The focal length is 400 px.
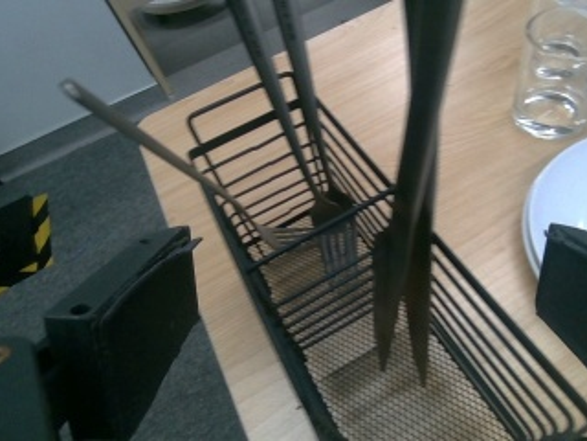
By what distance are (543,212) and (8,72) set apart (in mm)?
1544

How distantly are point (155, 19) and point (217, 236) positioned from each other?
1.962 m

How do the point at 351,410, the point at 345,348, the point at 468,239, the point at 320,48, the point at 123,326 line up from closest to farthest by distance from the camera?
1. the point at 123,326
2. the point at 351,410
3. the point at 345,348
4. the point at 468,239
5. the point at 320,48

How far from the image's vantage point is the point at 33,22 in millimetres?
1234

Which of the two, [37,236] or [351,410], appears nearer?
[351,410]

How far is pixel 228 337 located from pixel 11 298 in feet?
3.825

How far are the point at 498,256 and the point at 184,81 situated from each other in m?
1.542

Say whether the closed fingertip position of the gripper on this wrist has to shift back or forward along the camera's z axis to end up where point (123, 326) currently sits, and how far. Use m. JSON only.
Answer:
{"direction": "back", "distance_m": 0.044}

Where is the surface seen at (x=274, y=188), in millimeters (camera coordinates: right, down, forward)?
(-17, -30, 376)

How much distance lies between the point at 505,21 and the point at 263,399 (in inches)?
18.65

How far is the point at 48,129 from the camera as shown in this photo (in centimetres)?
146.6

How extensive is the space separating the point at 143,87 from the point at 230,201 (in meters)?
1.466

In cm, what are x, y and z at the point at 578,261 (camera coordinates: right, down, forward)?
(5.9, 0.9, 7.7)

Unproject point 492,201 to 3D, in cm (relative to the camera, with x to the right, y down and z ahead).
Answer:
(16.3, -1.6, 31.3)

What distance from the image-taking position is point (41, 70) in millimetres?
1327

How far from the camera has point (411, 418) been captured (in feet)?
0.789

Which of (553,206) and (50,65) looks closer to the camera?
(553,206)

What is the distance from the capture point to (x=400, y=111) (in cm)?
39.6

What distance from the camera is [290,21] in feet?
0.670

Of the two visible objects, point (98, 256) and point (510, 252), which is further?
point (98, 256)

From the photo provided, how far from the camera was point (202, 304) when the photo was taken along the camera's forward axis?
1.056 ft

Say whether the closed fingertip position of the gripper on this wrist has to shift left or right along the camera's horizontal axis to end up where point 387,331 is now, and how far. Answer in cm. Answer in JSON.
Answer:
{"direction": "right", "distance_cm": 3.1}

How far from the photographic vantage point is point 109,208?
1293mm

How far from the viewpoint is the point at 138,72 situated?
146.2cm

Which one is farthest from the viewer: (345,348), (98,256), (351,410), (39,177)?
(39,177)

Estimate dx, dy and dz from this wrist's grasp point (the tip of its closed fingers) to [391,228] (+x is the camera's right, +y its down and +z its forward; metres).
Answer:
(0.022, -0.003, 0.053)

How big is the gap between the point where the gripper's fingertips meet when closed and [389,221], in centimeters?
5.6
